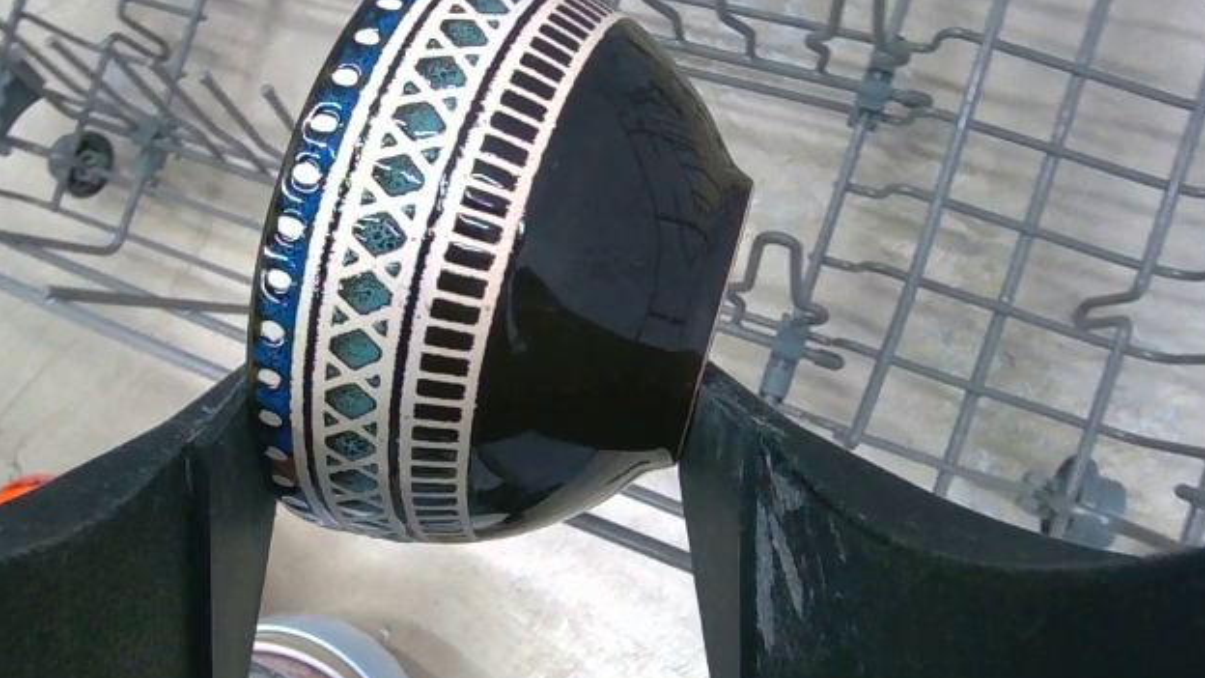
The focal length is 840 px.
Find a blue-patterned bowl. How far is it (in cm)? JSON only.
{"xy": [477, 226], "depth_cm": 10.6}
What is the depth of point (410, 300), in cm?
10.7
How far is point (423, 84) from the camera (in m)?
0.109
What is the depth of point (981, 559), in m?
0.063
